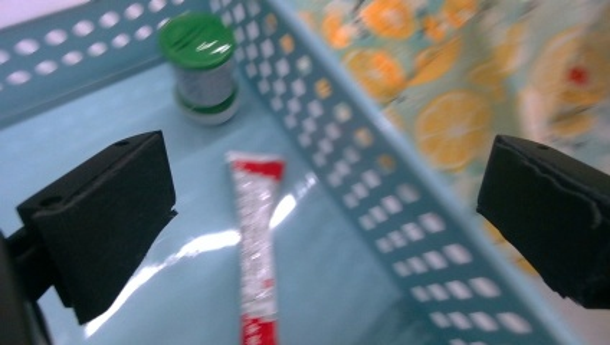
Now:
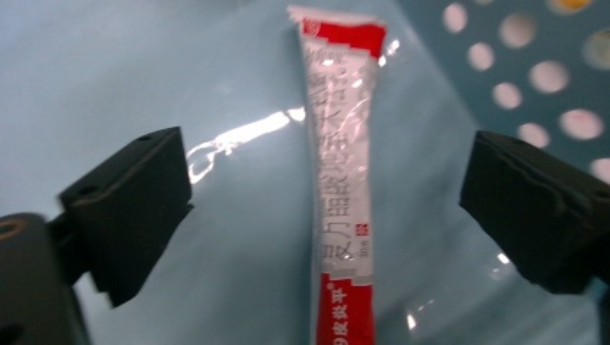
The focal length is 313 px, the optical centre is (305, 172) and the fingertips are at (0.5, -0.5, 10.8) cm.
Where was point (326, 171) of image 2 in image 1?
[245, 247]
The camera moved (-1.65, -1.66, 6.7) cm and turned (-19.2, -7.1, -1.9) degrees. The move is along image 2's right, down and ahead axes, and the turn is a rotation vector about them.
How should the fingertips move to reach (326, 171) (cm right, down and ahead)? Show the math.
Same point in image 1: (245, 247)
Lens distortion: small
Corrected for the turn = (245, 247) rotated by (19.2, 7.1, 1.9) degrees = (285, 139)
Disparity in x = 285 - 326 = -41 px
Pixels from centre = 285 - 305 = -20 px
Depth = (focal length × move right - pixels from centre × move ahead) / disparity = (313 × (-1.65) - (-20) × 6.7) / (-41) = (-516.45 - (-134)) / (-41) = -382.45 / (-41) = 9.3 cm
Right of the camera = (x - centre x) × depth / focal length = (326 - 305) × 9.3 / 313 = 0.6 cm
Down from the camera = (y - centre y) × depth / focal length = (171 - 172) × 9.3 / 313 = 0.0 cm
Offset = (right, down, depth) - fingertips = (0.6, 0.0, 9.3) - (0.5, -0.5, 10.8) = (0.1, 0.5, -1.5) cm
Would closing now pinch that exact spot? yes
